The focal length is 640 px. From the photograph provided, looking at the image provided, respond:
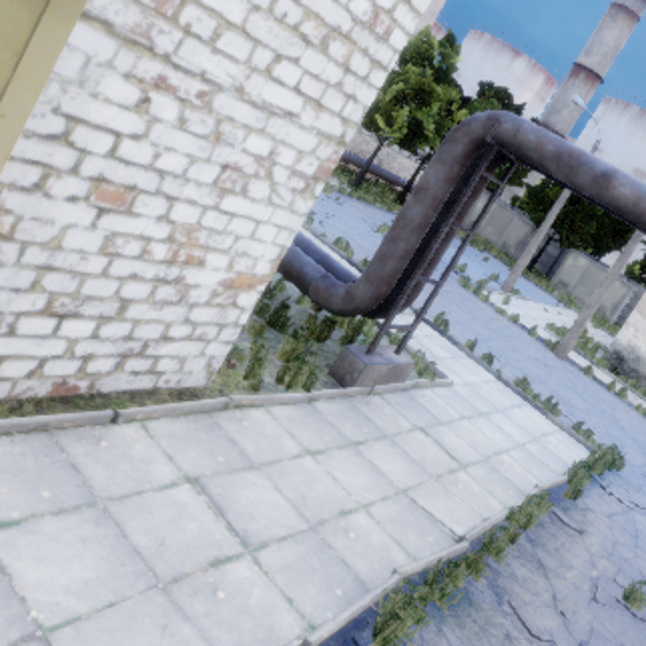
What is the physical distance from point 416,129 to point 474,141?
25475 millimetres

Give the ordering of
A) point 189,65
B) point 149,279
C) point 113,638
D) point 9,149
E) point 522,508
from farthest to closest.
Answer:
point 522,508
point 149,279
point 189,65
point 113,638
point 9,149

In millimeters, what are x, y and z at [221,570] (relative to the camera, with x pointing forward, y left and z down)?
(6301, 825, 2175)

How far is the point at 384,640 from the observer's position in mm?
6232

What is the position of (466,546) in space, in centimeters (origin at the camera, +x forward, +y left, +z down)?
(834, -189, 282)

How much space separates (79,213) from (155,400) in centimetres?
276

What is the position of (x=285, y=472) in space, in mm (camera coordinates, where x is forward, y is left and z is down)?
(8144, 357, 1741)

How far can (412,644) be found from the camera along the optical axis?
6471 mm

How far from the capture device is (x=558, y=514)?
34.9 ft

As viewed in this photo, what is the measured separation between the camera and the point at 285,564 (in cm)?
675

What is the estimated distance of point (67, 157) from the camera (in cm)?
575

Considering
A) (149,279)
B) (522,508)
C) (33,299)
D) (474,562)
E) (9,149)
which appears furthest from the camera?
(522,508)

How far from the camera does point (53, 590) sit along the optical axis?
539cm

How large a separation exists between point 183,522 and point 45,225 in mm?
2988

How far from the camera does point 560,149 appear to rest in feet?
29.7

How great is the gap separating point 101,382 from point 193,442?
3.92 feet

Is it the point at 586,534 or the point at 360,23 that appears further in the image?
the point at 586,534

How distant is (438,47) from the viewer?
3252 cm

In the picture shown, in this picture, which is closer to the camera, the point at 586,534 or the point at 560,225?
the point at 586,534

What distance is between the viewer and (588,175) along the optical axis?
28.8 feet

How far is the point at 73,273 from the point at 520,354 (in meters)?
16.7

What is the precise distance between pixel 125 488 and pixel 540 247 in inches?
1951

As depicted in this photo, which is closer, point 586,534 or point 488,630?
point 488,630
